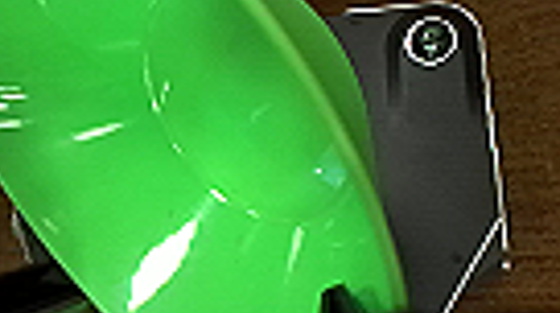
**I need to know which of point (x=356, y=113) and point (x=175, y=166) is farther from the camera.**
That's point (x=175, y=166).

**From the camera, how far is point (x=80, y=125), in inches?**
That's 7.5 inches.

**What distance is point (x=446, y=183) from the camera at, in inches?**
The camera is 15.5 inches from point (x=446, y=183).

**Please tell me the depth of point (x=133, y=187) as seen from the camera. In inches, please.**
It's 7.7 inches away.

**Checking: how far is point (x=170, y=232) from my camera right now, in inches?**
It's about 7.7 inches away.

